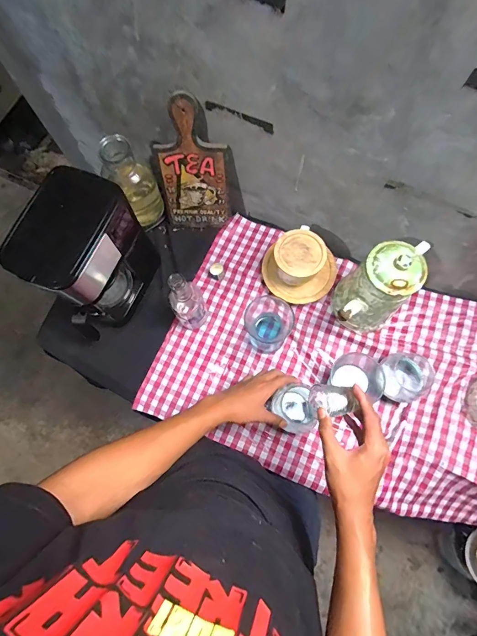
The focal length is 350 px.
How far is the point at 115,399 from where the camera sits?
4.789ft

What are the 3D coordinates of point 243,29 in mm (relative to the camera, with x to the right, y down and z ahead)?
(6, -378, 455)

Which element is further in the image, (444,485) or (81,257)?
(444,485)

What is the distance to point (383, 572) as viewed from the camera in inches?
50.62

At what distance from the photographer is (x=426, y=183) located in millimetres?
550

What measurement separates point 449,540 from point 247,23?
157.8cm

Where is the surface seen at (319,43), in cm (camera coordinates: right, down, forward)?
(9.9, -33.7, 42.6)

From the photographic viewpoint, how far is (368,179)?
0.588 m

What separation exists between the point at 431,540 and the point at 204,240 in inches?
51.90

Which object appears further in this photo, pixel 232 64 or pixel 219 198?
pixel 219 198

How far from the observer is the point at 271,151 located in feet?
2.055

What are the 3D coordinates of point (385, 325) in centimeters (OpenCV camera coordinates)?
(31.5, 1.6, 74.3)

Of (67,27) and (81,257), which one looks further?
(67,27)

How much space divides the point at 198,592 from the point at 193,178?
2.228 feet

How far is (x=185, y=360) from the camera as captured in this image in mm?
735

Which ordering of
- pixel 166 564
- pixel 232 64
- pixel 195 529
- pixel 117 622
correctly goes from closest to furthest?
1. pixel 117 622
2. pixel 166 564
3. pixel 195 529
4. pixel 232 64

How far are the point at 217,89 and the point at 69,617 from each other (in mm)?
652

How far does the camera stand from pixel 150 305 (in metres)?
0.774

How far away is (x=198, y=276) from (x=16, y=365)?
118.3 centimetres

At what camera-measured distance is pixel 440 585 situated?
120.8 cm

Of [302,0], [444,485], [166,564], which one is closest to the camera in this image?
[166,564]

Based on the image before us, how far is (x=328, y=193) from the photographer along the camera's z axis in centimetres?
66.2

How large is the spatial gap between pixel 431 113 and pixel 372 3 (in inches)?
5.84
